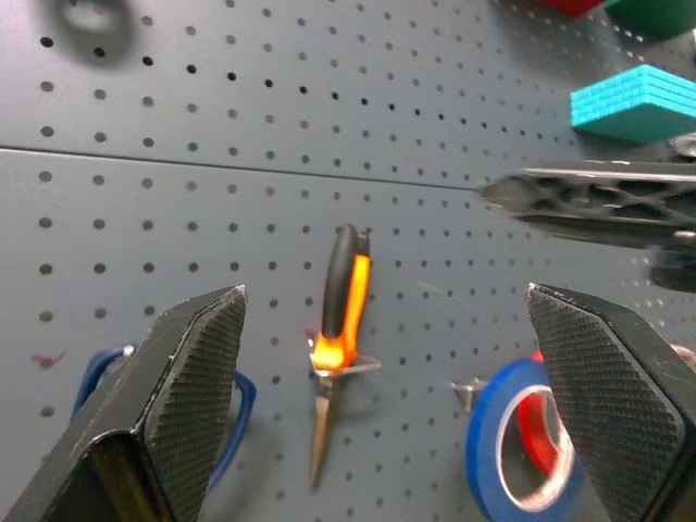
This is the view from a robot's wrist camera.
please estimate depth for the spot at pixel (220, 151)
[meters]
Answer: I'd estimate 0.277 meters.
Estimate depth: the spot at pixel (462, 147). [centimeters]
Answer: The camera is 37.7 centimeters from the spot at pixel (462, 147).
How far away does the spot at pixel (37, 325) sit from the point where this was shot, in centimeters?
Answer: Maybe 22.6 centimeters.
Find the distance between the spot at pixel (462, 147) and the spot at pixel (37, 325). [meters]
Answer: I'd say 0.335 meters.
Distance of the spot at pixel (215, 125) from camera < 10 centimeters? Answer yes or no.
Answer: no
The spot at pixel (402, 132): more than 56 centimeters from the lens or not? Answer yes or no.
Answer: no
